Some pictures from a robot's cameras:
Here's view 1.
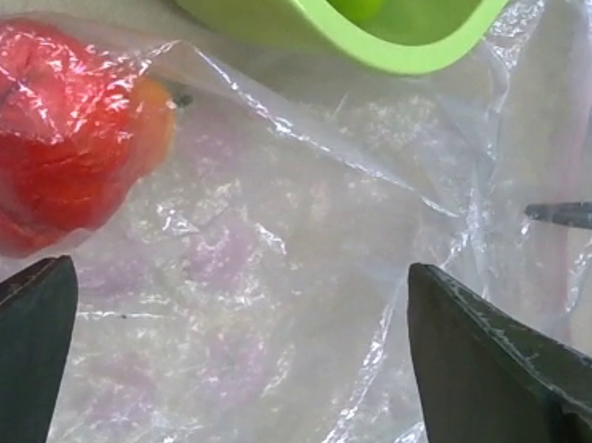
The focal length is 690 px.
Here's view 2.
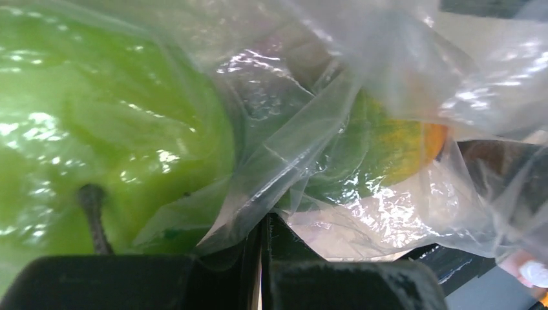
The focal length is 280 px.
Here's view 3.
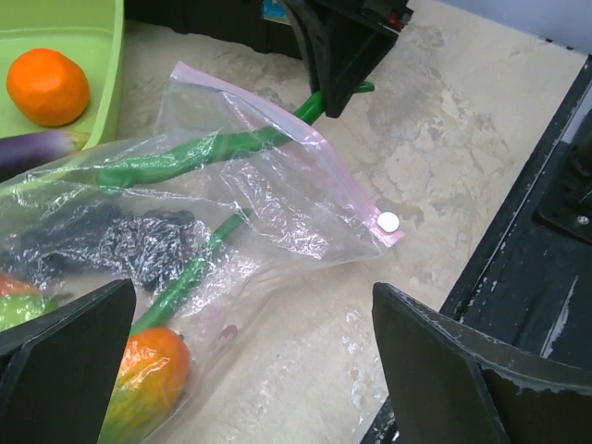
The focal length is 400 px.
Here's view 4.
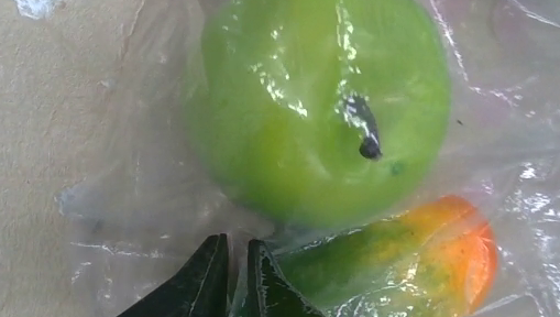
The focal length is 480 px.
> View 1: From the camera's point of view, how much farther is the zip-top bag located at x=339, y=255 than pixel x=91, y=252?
72 mm
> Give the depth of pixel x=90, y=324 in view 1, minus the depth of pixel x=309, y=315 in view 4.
132 mm
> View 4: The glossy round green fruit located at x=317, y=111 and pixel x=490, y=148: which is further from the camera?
pixel x=490, y=148
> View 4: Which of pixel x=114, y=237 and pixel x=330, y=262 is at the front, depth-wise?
pixel x=330, y=262
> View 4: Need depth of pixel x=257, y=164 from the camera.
117 mm
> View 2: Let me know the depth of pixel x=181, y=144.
98 mm
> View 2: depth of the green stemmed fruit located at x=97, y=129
89 mm
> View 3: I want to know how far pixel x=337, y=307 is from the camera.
327 mm
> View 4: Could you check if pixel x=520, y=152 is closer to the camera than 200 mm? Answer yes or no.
no
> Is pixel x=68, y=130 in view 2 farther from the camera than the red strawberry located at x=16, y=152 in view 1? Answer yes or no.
no
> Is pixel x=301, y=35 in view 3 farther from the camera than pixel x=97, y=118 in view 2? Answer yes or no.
yes
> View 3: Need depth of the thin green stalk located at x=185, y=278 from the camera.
272 mm
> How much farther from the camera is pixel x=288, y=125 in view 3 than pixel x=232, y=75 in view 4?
182 mm
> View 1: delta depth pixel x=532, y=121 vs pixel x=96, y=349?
51 mm
